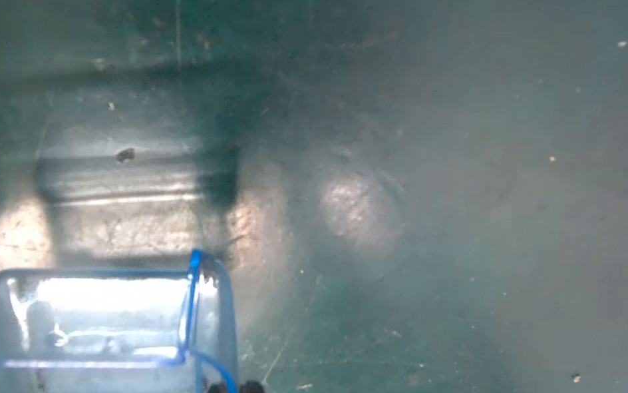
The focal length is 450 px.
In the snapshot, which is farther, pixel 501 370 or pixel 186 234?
pixel 501 370

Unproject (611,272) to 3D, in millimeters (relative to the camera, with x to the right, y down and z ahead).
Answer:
(88, 21, 163)

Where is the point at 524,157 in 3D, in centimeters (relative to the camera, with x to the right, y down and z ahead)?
(5.3, -1.0, 13.1)

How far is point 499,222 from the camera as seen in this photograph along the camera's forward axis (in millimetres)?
142

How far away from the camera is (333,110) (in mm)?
110

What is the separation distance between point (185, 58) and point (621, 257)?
14.3cm

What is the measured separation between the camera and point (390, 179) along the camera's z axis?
0.410 feet

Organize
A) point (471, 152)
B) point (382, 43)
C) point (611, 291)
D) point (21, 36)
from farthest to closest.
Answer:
point (611, 291) > point (471, 152) > point (382, 43) > point (21, 36)

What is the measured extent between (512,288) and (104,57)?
137 mm

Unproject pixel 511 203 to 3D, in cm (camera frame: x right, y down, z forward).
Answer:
(5.3, 0.1, 13.9)

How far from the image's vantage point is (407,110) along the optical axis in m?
0.115

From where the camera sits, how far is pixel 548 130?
12.9 centimetres

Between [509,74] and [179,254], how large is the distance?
93 millimetres

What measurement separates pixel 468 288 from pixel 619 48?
0.235 feet

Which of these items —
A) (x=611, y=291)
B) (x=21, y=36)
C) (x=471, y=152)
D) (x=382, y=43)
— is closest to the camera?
(x=21, y=36)

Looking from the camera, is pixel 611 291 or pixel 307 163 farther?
pixel 611 291

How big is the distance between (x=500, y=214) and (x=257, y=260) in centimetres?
6.9

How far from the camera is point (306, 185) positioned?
0.392ft

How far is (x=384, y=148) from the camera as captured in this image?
4.71 inches

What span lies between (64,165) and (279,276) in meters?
0.067

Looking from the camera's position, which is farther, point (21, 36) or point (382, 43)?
point (382, 43)

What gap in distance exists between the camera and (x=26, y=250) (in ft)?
0.355

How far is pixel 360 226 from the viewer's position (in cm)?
13.1
